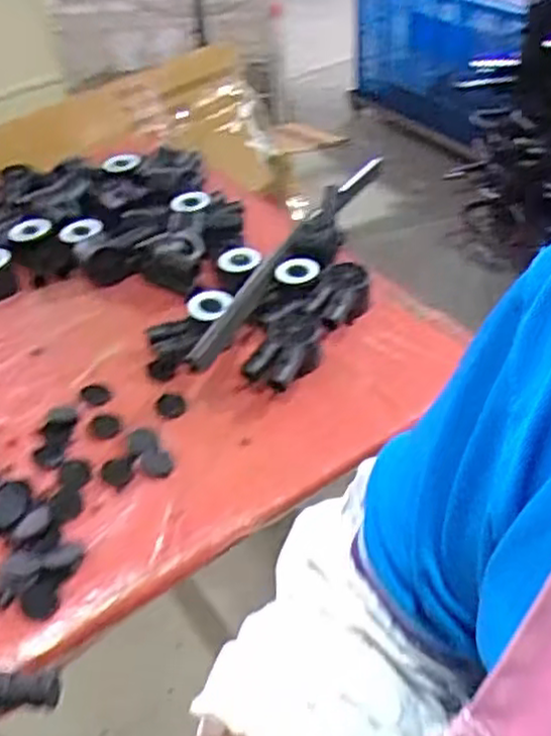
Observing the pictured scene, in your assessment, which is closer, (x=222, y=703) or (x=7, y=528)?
(x=222, y=703)

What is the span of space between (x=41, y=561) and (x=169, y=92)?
116.6 centimetres

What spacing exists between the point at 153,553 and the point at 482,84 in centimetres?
211.2

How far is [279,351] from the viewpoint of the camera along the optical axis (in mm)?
817

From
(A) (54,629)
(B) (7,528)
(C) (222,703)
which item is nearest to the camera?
(C) (222,703)

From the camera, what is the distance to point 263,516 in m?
0.709

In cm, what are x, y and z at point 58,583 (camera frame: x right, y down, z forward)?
(-18.7, 18.5, 64.4)

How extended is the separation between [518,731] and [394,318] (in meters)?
0.718

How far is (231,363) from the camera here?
33.47 inches

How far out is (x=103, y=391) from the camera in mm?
827

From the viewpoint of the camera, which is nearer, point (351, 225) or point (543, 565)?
point (543, 565)

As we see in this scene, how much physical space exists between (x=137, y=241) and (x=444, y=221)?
182.5 cm

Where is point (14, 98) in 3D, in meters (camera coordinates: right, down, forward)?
(-0.688, -0.712, 1.981)

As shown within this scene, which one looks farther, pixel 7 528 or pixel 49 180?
pixel 49 180

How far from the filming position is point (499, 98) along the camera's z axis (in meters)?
2.239

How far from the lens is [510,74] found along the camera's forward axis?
2.245 meters

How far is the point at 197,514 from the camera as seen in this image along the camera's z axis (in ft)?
2.311

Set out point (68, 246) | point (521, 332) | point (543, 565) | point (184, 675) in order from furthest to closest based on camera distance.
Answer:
point (184, 675)
point (68, 246)
point (521, 332)
point (543, 565)

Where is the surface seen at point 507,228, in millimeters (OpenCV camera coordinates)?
(738, -444, 2338)

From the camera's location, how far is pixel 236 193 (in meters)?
1.163

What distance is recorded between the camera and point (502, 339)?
255 mm

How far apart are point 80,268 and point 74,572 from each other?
523 mm

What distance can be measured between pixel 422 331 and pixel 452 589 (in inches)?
23.30
